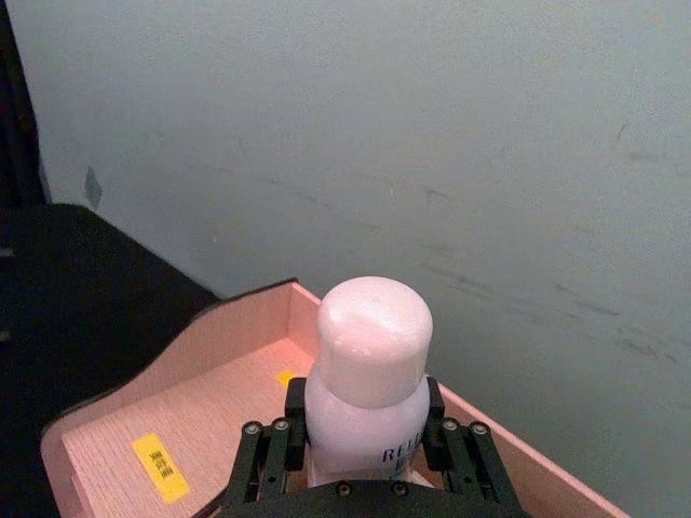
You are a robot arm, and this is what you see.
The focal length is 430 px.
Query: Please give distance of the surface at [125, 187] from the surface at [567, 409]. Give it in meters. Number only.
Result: 0.639
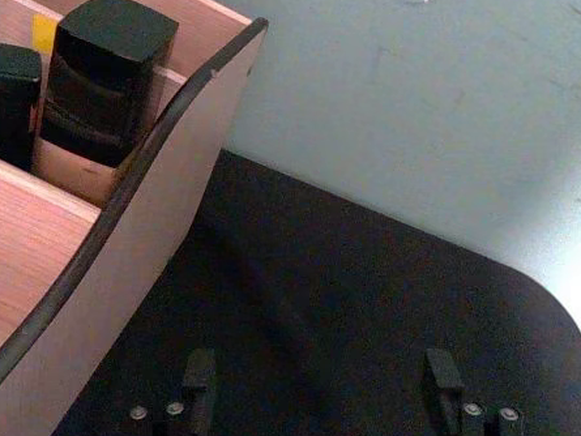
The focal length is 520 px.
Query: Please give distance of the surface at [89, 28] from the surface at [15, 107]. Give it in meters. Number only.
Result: 0.041
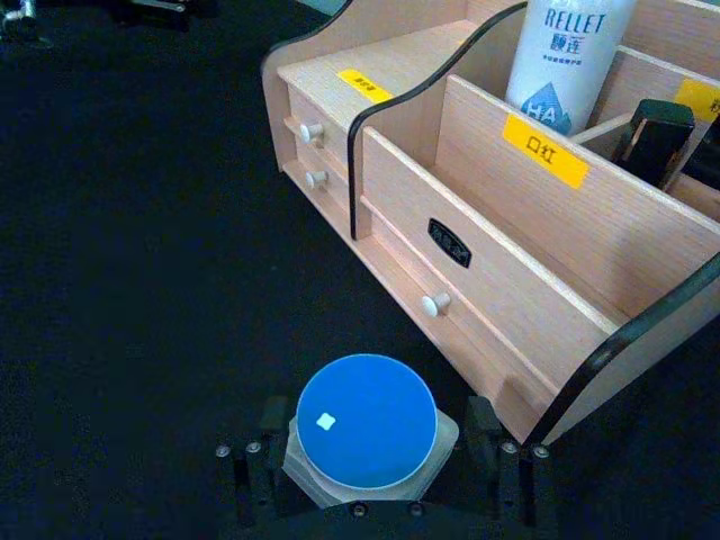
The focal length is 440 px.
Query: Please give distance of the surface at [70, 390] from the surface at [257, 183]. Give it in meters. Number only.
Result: 0.195
